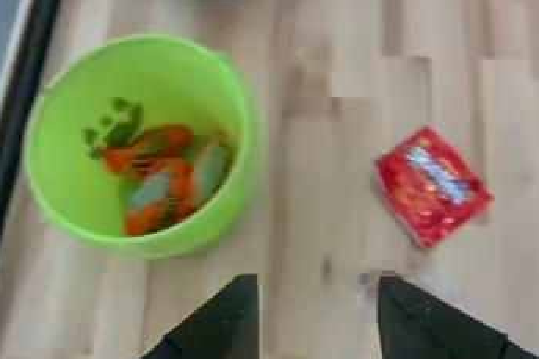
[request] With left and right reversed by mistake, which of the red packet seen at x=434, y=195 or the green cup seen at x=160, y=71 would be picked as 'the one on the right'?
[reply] the green cup
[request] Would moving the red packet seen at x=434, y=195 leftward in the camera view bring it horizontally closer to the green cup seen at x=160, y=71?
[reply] yes
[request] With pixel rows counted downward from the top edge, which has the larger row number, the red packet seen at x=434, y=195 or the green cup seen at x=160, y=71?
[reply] the red packet
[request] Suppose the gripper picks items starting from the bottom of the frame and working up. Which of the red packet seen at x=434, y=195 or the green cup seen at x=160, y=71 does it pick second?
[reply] the green cup
